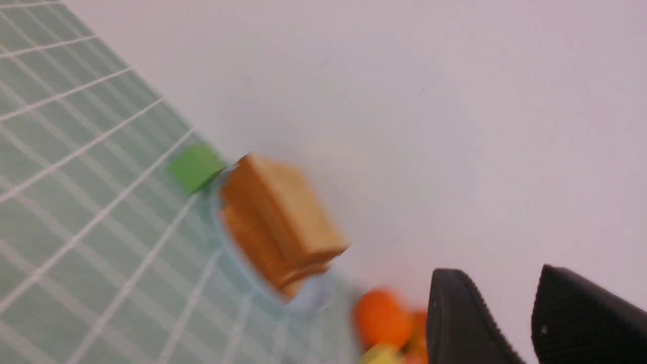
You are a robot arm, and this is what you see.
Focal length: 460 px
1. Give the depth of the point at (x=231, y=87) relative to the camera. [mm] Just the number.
542
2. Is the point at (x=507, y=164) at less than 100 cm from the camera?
yes
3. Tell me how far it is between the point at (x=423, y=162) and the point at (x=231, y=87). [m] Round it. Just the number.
0.25
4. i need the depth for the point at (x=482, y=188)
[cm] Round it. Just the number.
57
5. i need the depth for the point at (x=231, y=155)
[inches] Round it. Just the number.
22
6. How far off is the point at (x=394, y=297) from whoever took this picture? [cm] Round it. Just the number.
62
